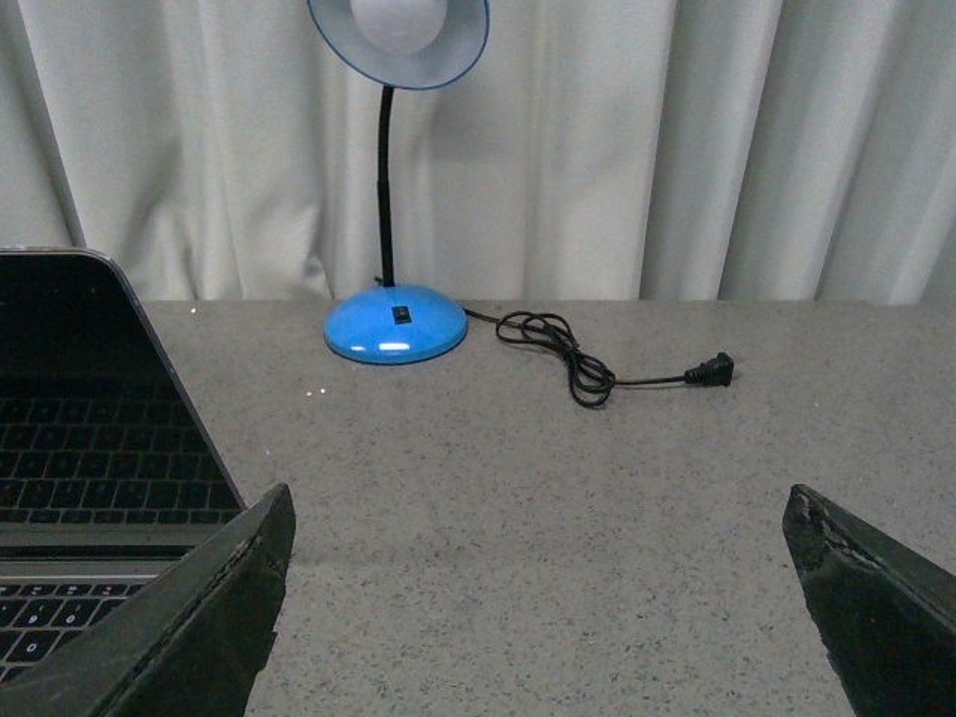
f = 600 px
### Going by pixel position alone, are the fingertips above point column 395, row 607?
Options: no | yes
yes

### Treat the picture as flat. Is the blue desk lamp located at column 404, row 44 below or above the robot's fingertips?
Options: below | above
above

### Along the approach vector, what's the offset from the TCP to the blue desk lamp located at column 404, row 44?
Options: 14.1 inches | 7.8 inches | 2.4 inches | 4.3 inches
14.1 inches

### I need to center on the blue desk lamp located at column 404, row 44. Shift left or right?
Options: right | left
left

